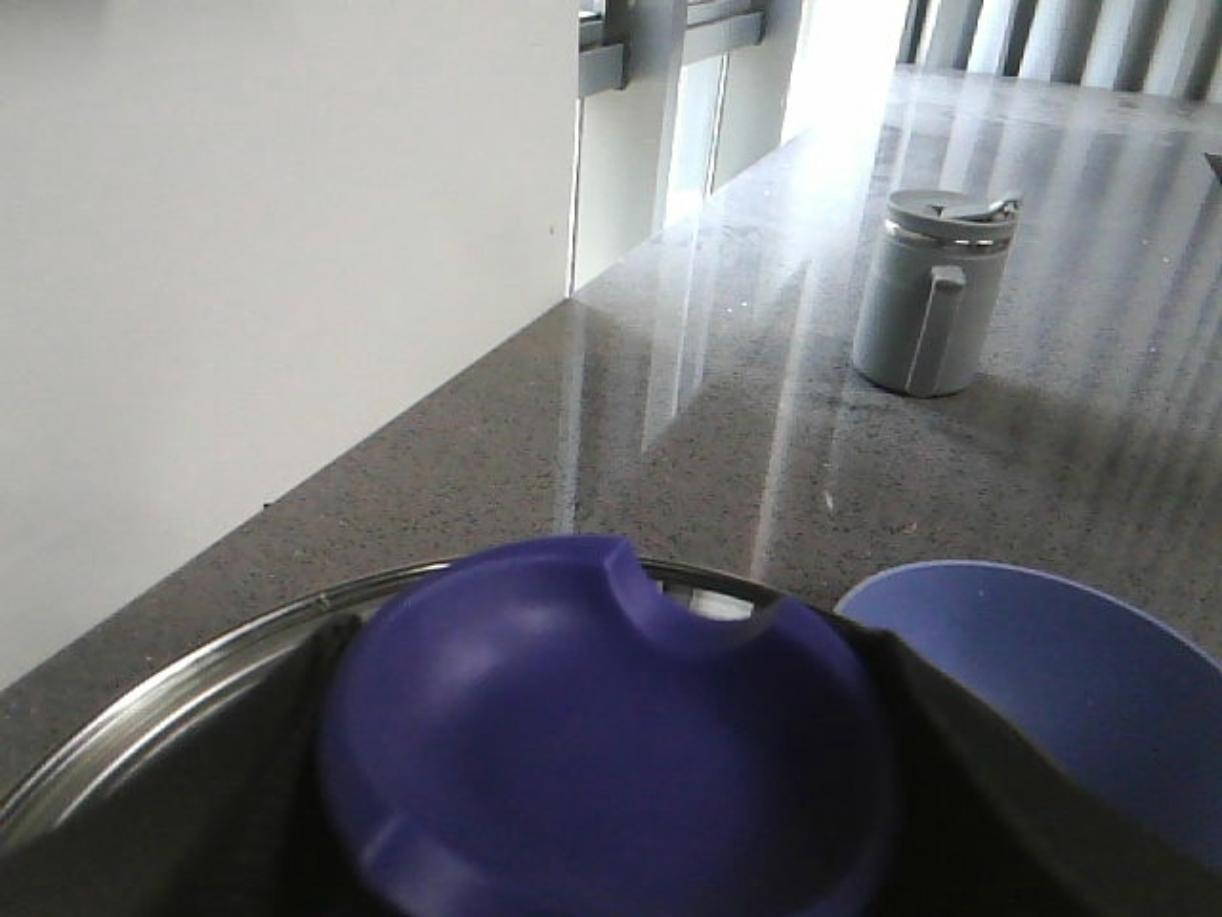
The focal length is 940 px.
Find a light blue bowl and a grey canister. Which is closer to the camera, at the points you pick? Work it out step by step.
Light blue bowl: pixel (1117, 698), depth: about 35.5 cm
Grey canister: pixel (944, 247), depth: about 60.3 cm
Comparison: 35.5 < 60.3
Answer: light blue bowl
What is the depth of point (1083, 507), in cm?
54.3
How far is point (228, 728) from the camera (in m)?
0.079
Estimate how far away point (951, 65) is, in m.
2.141
